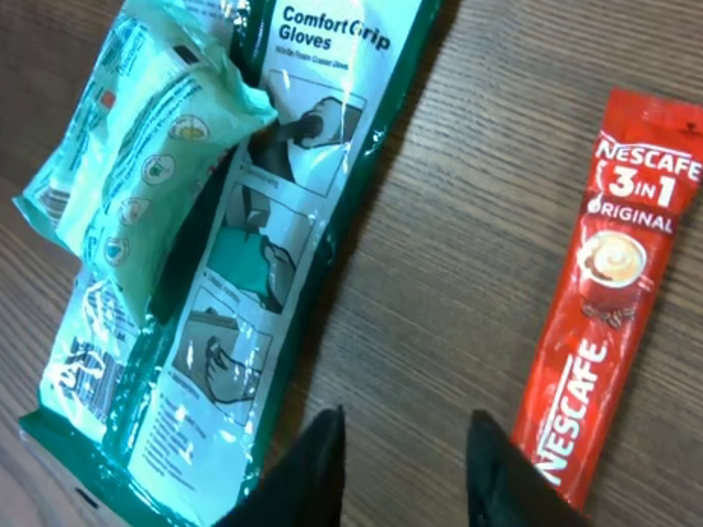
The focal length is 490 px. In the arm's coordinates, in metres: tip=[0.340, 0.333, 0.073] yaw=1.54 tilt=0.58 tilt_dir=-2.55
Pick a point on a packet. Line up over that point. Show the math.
Packet: pixel (661, 134)
Going straight down, the gripper lands at: (490, 361)
Offset right in the picture ≈ 0.054 m
Offset up in the picture ≈ 0.073 m
Picture right, in the arm's axes = (cos(yaw), sin(yaw)) = (cos(1.54), sin(1.54)) = (0.031, 1.000)
Picture up, in the arm's axes = (-sin(yaw), cos(yaw)) = (-1.000, 0.031)
Move = offset right × picture right + offset up × picture up = 0.054 × (0.031, 1.000) + 0.073 × (-1.000, 0.031) = (-0.071, 0.056) m
New position = tip + move = (0.340, 0.333) + (-0.071, 0.056) = (0.269, 0.389) m
Distance to move = √((-0.071)² + 0.056²) = 0.090 m
Lined up already (within 0.02 m)? 0.090 ≥ 0.02, so no
